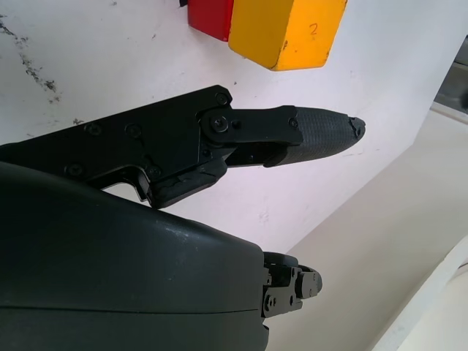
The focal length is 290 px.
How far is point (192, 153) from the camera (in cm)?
8.1
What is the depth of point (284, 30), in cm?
16.4
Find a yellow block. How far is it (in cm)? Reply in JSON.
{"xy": [287, 31], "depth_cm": 16.4}
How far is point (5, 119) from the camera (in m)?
0.17
